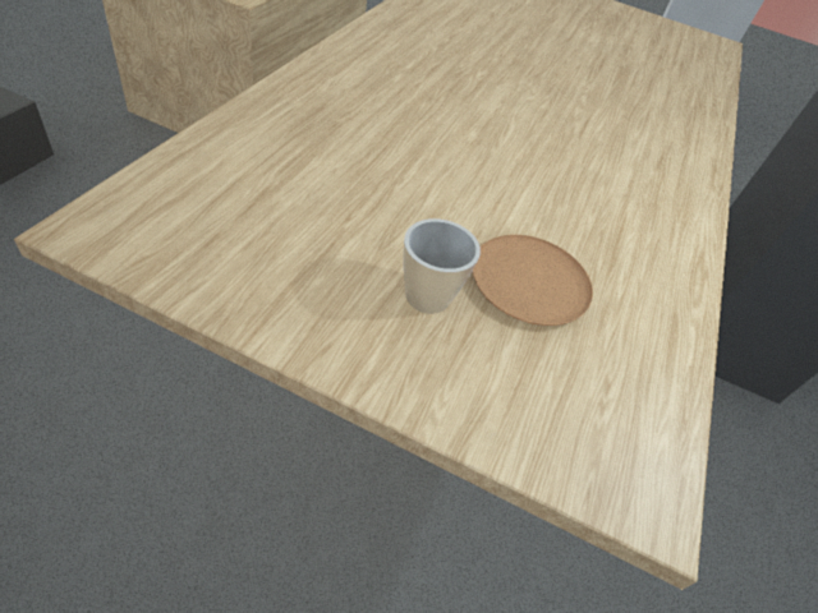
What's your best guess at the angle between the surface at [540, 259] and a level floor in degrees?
approximately 1°
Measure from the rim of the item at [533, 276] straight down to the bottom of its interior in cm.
approximately 1.1 centimetres
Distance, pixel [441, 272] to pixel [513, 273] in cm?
approximately 17.4 centimetres
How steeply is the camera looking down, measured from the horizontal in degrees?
approximately 48°
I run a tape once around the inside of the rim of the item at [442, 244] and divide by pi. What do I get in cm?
approximately 7.7 centimetres
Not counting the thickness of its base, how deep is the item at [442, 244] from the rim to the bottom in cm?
approximately 8.5 centimetres
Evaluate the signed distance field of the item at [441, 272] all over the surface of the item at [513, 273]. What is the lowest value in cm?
approximately 3.1 centimetres
